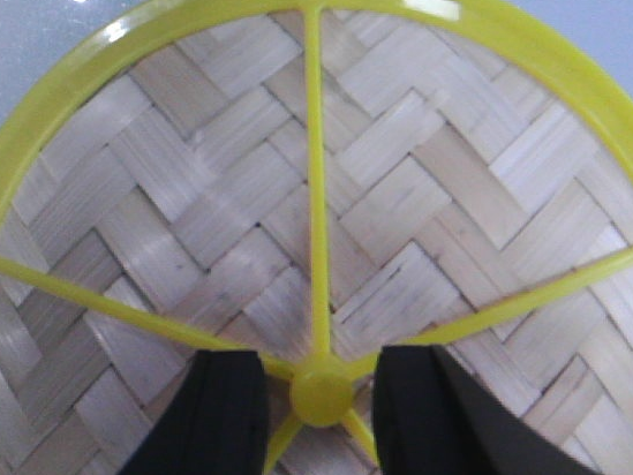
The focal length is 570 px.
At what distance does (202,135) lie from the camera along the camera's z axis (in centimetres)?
14.7

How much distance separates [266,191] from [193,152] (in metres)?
0.022

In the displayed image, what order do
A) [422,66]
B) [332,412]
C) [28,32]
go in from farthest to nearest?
[28,32], [422,66], [332,412]

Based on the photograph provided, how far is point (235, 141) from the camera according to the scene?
14.6cm

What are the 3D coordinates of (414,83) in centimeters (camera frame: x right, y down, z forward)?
(2.6, -4.0, 15.0)

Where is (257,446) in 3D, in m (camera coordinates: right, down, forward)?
(-0.009, 0.033, 0.091)

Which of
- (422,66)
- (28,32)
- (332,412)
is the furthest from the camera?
(28,32)

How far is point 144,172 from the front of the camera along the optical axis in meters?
0.147

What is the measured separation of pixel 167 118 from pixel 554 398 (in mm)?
122

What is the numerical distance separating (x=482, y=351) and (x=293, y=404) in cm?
4.8

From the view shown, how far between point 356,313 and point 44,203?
8.8 centimetres

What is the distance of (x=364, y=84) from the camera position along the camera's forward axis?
0.149 metres

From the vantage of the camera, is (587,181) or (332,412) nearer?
(332,412)

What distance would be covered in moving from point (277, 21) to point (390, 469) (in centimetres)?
11.5

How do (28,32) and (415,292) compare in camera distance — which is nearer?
(415,292)

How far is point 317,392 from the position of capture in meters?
0.131

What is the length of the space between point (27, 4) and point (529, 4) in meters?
0.156

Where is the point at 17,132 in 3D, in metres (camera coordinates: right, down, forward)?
(-0.082, -0.029, 0.156)

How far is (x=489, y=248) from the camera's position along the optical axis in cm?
14.4

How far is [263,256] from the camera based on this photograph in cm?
14.0

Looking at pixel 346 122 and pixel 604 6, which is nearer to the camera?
pixel 346 122

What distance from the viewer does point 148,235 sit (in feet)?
0.474

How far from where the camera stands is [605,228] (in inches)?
5.95
